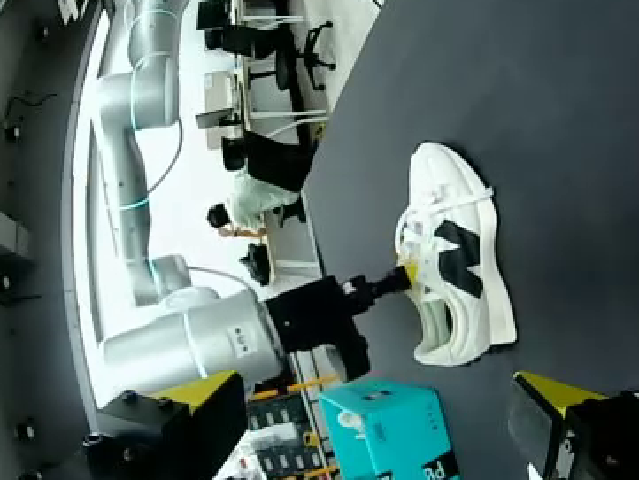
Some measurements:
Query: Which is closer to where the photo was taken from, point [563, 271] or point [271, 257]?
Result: point [563, 271]
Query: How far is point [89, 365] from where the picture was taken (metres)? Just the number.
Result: 2.69
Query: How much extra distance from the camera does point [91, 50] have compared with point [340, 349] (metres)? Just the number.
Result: 2.99
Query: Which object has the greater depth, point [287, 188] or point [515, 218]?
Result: point [287, 188]
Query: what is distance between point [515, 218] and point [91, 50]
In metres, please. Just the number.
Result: 4.72
